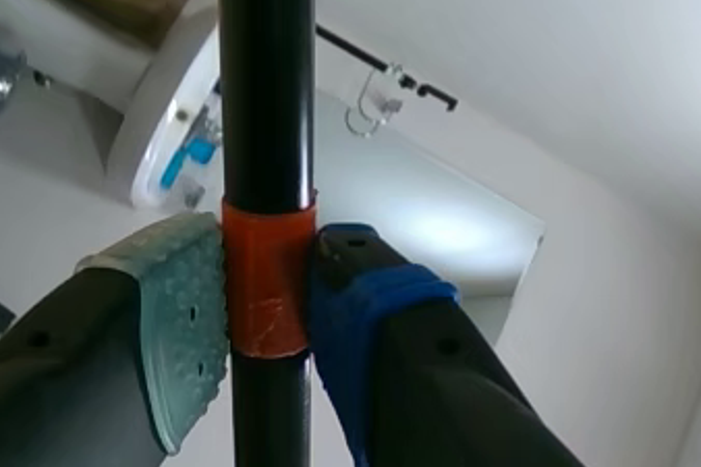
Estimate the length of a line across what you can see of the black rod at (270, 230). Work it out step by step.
True size ≈ 1.3 cm
Opposite edges: (222, 230), (314, 230)
Size in pixels = 314 − 222 = 92 px
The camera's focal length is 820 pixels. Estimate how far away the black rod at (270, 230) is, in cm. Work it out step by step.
Distance = focal length × true size ÷ size in pixels = 820 × 1.3 ÷ 92 = 11.6 cm
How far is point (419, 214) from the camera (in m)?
2.583
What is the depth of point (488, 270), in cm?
261.3
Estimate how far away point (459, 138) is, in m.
2.610
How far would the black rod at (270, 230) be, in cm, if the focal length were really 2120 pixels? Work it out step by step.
Distance = focal length × true size ÷ size in pixels = 2120 × 1.3 ÷ 92 = 30.0 cm
